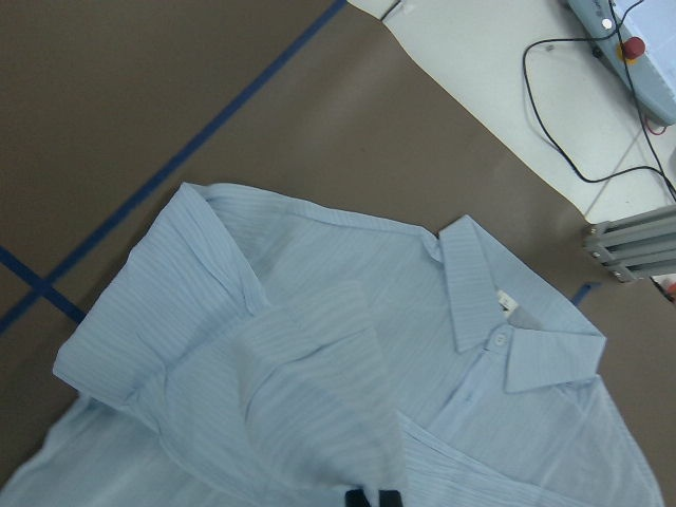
<question>Between pixel (639,242) and pixel (168,107), how far is it in millimeters? Answer in JSON.</question>
<answer>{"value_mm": 467}</answer>
<question>Which object has the greater depth, pixel (632,126) or pixel (168,107)? Answer in JSON.</question>
<answer>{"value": "pixel (632,126)"}</answer>
<question>What's the camera's distance to pixel (404,203) in millimeters? Answer in JSON.</question>
<answer>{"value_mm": 488}</answer>
<question>Range to pixel (573,75) in millimeters? Answer in JSON.</question>
<answer>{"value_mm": 697}</answer>
<question>What's the distance to pixel (639,242) from the camera position in millimeters? Answer in JSON.</question>
<answer>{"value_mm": 482}</answer>
<question>For this image, determine the depth of pixel (495,467). (Unit: millimeters) Answer in JSON.</question>
<answer>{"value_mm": 469}</answer>
<question>i need the depth for pixel (401,121)
(Unit: millimeters) Answer in JSON.</question>
<answer>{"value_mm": 502}</answer>
<question>Estimate the distance that separates pixel (495,467) and pixel (632,126). (Unit: millimeters) Answer in JSON.</question>
<answer>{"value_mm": 536}</answer>
